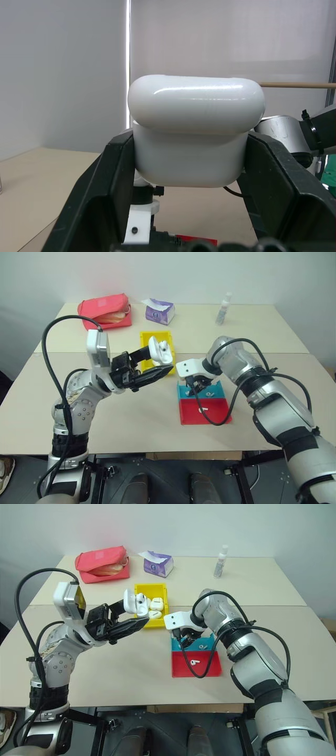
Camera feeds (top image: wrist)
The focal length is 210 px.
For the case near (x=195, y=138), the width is 4.8 cm.
